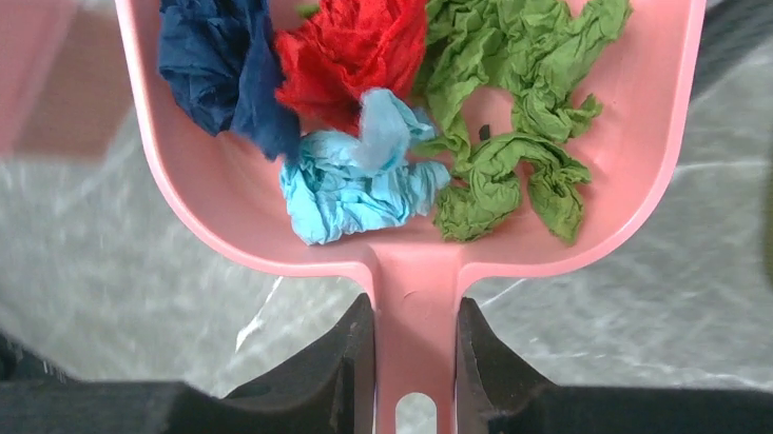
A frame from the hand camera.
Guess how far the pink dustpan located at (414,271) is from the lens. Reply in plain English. Relative to the camera, the pink dustpan located at (414,271) sits at a depth of 0.132 m.
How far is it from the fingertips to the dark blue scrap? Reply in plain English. The dark blue scrap lies roughly 0.088 m from the fingertips.
